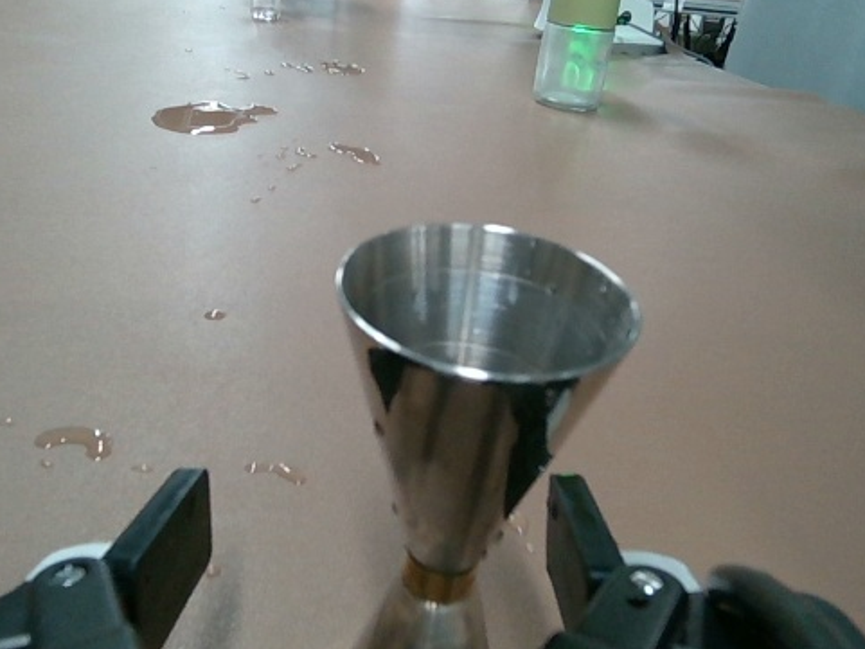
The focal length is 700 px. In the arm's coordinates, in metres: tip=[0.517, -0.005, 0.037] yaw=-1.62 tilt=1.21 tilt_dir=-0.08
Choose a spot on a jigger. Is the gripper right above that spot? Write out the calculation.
Jigger: at (490, 329)
Spot straight below the gripper: (369, 625)
Error right in the picture: about 0.018 m
Error up in the picture: about -0.012 m (measured in the arm's xy plane; from this camera angle, the point appears above the landing spot)
Picture right, in the arm's axes = (cos(yaw), sin(yaw)) = (cos(-1.62), sin(-1.62)) = (-0.049, -0.999)
Picture up, in the arm's axes = (-sin(yaw), cos(yaw)) = (0.999, -0.049)
Move = error right * picture right + error up * picture up = 0.018 * (-0.049, -0.999) + (-0.012) * (0.999, -0.049) = (-0.013, -0.017) m
Goal = tip + move = (0.517, -0.005) + (-0.013, -0.017) = (0.504, -0.022) m
Length of the move = sqrt((-0.013)^2 + (-0.017)^2) = 0.021 m
Lined up (within 0.02 m)? 0.021 >= 0.02, so no
